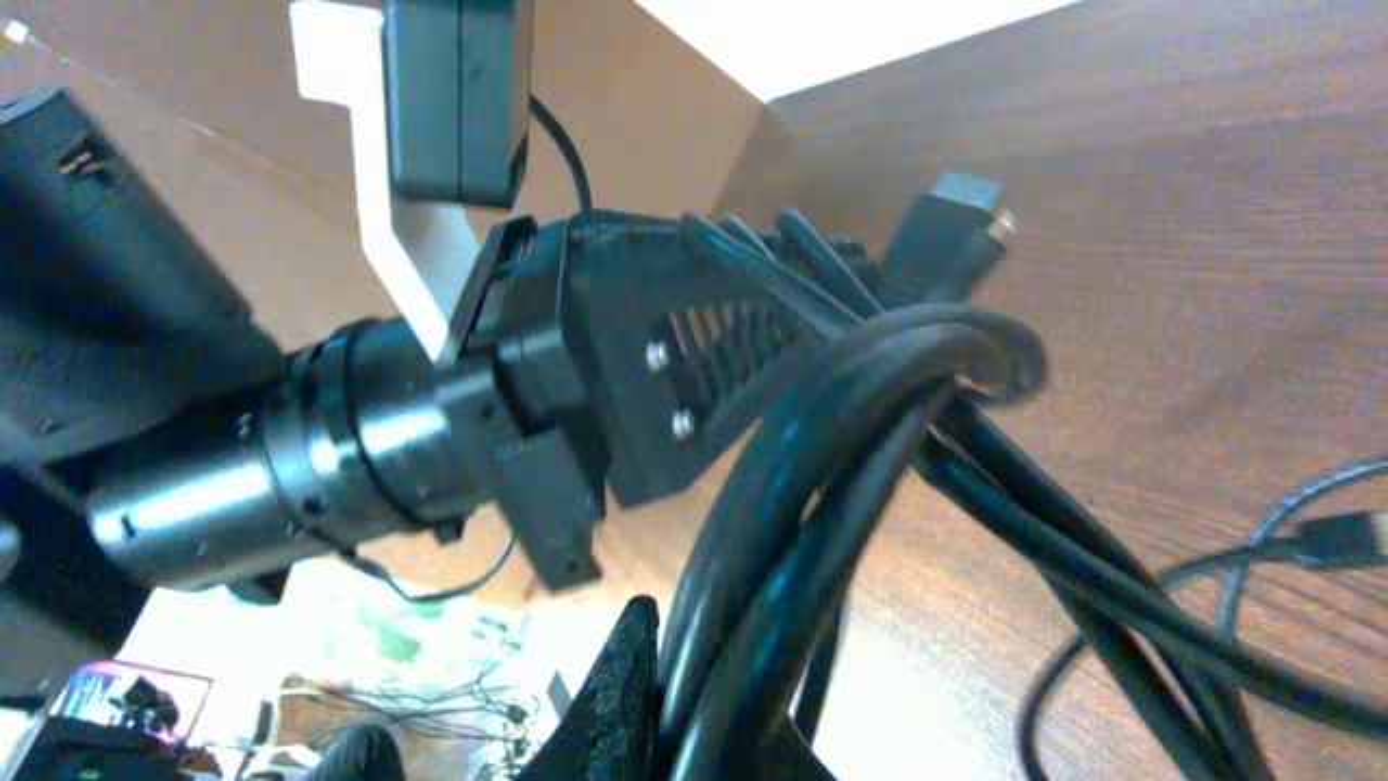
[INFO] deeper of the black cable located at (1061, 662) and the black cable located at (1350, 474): black cable located at (1061, 662)
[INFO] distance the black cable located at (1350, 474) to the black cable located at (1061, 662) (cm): 16.2
